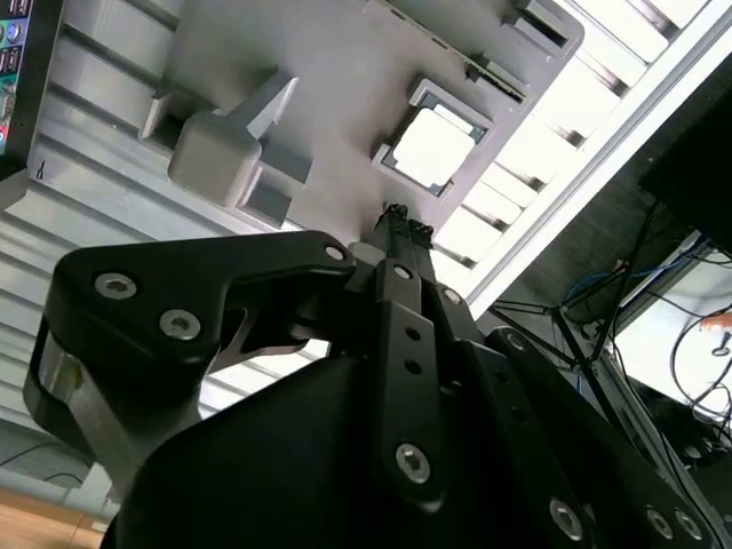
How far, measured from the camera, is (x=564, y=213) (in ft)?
1.125

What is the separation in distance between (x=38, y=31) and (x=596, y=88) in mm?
348

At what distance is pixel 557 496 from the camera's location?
0.069m

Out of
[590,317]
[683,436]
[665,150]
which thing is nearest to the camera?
[665,150]

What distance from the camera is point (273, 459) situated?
0.207ft

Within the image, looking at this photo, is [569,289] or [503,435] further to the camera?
[569,289]

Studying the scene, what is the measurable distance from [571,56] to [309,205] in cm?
19.7

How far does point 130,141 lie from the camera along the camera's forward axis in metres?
0.320

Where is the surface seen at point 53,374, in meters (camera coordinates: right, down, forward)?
(-0.054, 0.018, 0.077)

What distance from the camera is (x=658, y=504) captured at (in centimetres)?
8.3

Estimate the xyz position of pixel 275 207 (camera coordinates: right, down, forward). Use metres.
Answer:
(-0.061, -0.045, 0.314)

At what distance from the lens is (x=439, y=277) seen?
1.235 feet

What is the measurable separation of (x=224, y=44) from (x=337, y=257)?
231 millimetres

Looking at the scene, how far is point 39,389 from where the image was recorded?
8.0cm

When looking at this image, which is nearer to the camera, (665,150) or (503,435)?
(503,435)

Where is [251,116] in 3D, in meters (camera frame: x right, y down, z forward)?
(-0.050, -0.069, 0.199)

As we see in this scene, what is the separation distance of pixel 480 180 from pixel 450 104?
0.067 m

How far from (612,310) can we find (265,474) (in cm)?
124.9

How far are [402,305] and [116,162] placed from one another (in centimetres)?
30.8

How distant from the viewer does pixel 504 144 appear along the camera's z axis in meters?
0.310

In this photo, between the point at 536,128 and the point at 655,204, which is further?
the point at 655,204

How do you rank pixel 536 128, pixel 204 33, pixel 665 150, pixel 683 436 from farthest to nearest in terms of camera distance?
pixel 683 436 > pixel 665 150 > pixel 536 128 > pixel 204 33

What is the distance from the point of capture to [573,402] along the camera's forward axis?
103mm
